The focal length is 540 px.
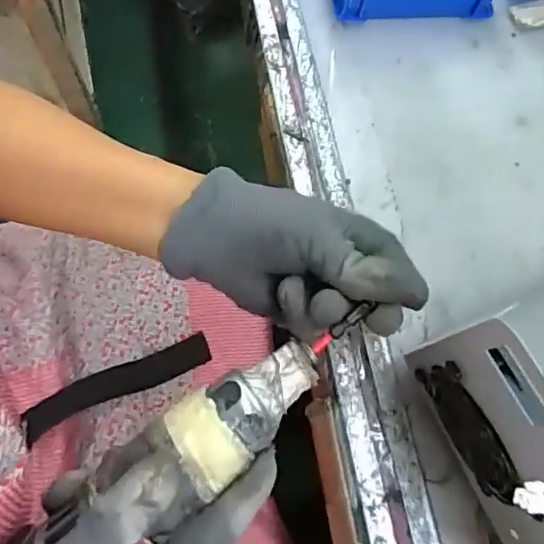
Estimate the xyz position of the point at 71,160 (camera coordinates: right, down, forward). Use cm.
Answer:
(-11.8, -6.7, 31.2)

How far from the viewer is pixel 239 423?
0.267 meters

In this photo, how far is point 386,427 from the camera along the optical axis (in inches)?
13.86

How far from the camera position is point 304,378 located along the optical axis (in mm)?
280

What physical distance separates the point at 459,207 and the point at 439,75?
0.119 m

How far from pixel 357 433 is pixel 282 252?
0.128 metres

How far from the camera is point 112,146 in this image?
325mm

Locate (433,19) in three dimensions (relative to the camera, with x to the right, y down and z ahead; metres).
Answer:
(0.141, -0.221, 0.438)

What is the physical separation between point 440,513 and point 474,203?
196 millimetres

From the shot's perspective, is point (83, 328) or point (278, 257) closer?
point (278, 257)

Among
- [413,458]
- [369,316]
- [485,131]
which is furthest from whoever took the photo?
[485,131]

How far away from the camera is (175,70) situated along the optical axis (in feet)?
4.805

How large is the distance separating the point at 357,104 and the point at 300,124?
5.1 centimetres

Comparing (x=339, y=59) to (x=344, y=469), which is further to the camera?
(x=339, y=59)

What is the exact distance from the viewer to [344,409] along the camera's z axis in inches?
13.94

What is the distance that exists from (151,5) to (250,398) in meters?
1.332

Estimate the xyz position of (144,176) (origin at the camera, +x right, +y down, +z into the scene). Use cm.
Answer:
(-7.5, -5.8, 31.1)

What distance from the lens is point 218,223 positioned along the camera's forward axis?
29.1 centimetres

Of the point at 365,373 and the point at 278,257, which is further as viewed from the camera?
the point at 365,373

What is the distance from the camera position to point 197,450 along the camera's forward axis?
265 millimetres

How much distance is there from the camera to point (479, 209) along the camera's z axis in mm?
391

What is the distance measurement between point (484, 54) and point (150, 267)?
341mm

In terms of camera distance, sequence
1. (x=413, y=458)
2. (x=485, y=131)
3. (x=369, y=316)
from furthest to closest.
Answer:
1. (x=485, y=131)
2. (x=413, y=458)
3. (x=369, y=316)
